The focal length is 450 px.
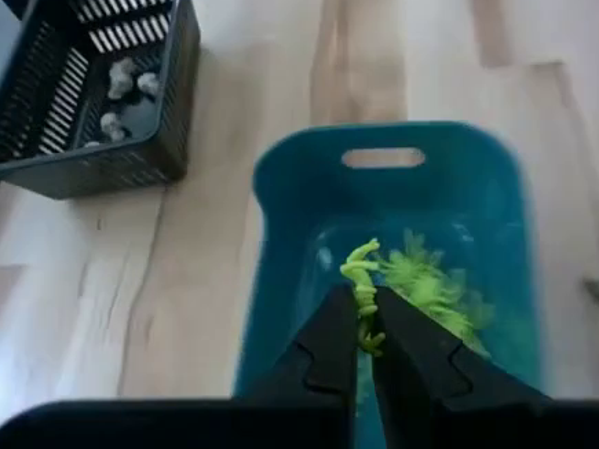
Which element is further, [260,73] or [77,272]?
[260,73]

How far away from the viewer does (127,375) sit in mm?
218

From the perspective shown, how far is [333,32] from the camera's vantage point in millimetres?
299

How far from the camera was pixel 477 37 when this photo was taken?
26.5 centimetres

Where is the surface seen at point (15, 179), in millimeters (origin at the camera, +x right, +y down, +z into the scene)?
(-151, -24, 245)

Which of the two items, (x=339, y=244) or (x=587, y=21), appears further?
(x=587, y=21)

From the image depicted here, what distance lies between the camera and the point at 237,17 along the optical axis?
33.3 centimetres

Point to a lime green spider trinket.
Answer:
(361, 272)

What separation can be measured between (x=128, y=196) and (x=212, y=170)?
0.178 ft

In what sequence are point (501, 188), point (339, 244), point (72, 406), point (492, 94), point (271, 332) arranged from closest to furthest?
1. point (72, 406)
2. point (501, 188)
3. point (271, 332)
4. point (339, 244)
5. point (492, 94)

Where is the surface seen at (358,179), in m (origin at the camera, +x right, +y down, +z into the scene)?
(0.027, -0.020, 0.202)

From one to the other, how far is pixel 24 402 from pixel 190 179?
0.466ft

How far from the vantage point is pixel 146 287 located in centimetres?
24.0

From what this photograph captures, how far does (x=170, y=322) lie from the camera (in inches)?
8.90

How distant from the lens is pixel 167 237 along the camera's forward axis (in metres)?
0.252

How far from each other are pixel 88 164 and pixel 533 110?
235 mm

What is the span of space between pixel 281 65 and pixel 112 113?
0.120 m

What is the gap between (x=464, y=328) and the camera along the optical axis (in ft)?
0.590
